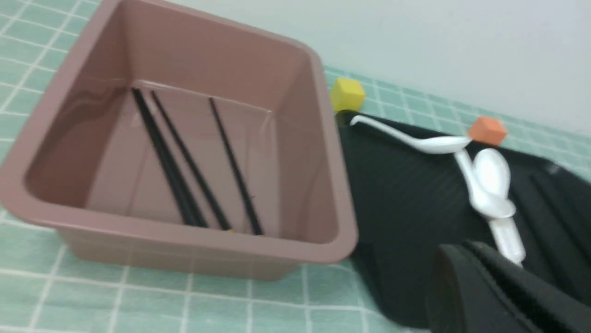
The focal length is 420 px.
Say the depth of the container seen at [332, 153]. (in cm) 35
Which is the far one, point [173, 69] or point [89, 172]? point [173, 69]
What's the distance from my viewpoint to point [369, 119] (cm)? 54
